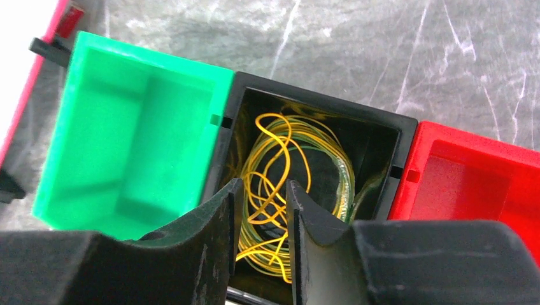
**Question:** Would lifting the red plastic bin at pixel column 471, row 175 straight up in the picture leave it on the left side of the image?
a: no
b: yes
**Answer:** a

**Question:** If an object at the centre and the red plastic bin at pixel column 471, row 175 were listed from right to left, would the red plastic bin at pixel column 471, row 175 be listed after or before the centre object?
a: after
b: before
**Answer:** b

